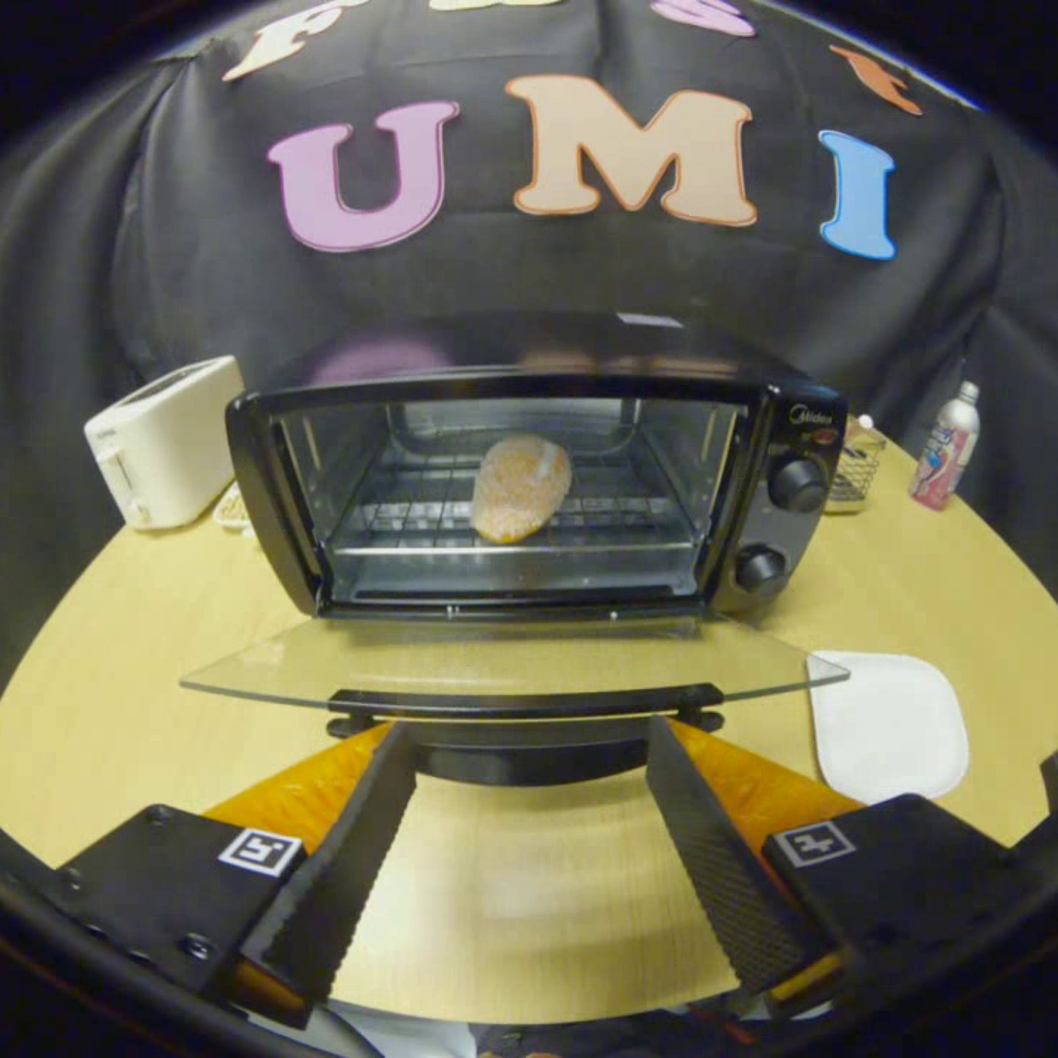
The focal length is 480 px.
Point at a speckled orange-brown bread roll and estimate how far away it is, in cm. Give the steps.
Pixel: (519, 485)
Edges: (478, 470), (556, 509)
Apparent size = √((556 − 478)² + (509 − 470)²) = 87 px
Real size ≈ 5.2 cm
Distance from the camera = focal length × real size ÷ apparent size = 480 × 5.2 ÷ 87 = 28.7 cm
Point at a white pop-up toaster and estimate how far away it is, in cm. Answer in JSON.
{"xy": [166, 441], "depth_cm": 36.7}
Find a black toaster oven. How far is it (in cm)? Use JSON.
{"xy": [761, 485], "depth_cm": 24.0}
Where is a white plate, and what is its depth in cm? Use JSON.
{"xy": [886, 723], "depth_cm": 23.2}
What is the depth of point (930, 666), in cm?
25.8
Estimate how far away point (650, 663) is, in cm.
29.4
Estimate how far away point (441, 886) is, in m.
0.17
